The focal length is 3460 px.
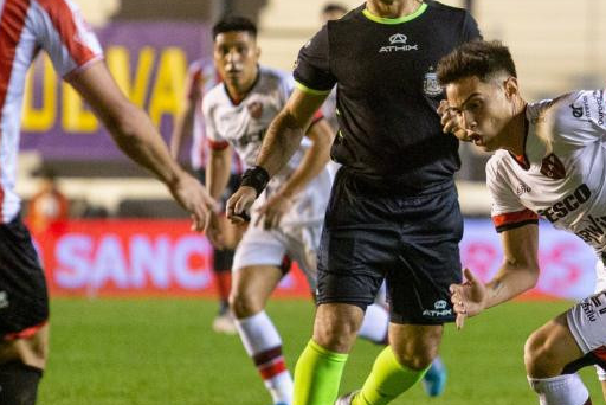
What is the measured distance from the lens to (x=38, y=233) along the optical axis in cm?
4217

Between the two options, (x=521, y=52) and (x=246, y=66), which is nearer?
(x=246, y=66)

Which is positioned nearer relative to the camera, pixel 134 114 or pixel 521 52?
pixel 134 114

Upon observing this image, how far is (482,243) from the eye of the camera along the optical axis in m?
40.0

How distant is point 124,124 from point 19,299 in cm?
61

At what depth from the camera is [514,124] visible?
12095 millimetres

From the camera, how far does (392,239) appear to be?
14.4m

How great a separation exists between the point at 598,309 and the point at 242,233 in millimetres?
8202

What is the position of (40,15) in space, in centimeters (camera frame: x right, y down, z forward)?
(-77, -55, 1025)

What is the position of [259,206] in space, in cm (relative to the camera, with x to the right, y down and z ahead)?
(-22, 2, 1806)

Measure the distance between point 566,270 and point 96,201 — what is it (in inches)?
316

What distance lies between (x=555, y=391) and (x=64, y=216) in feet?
101

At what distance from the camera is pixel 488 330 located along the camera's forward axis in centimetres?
3303

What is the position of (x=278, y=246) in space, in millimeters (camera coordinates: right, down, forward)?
(-134, 245, 19103)

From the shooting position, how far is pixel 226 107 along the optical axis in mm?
19982

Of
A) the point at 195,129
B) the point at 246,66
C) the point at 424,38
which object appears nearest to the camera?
the point at 424,38

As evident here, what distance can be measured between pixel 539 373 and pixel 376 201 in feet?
7.07

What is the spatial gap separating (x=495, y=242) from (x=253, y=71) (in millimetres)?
20029

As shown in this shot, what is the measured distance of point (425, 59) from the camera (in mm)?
14235

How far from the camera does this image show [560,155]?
39.5 ft

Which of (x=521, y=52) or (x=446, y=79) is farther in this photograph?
(x=521, y=52)

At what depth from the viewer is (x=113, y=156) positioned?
1784 inches

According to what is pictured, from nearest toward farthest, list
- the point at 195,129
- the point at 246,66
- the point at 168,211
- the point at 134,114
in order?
the point at 134,114 < the point at 246,66 < the point at 195,129 < the point at 168,211
